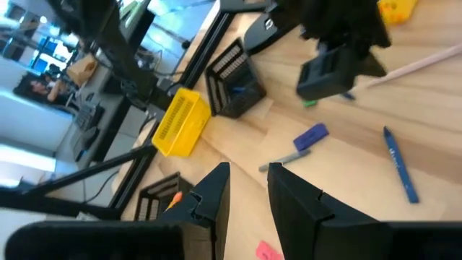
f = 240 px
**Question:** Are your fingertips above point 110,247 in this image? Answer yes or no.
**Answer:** yes

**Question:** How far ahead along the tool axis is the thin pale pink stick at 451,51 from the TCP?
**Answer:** 18.1 cm

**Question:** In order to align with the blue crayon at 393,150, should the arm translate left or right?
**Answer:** right

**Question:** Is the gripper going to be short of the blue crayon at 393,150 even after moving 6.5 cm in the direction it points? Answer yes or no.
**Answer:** yes

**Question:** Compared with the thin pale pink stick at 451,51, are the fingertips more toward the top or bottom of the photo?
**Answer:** bottom

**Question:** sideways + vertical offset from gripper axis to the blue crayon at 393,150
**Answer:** right by 17.2 cm, down by 5.4 cm

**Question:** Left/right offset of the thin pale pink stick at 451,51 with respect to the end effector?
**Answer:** right by 23.8 cm

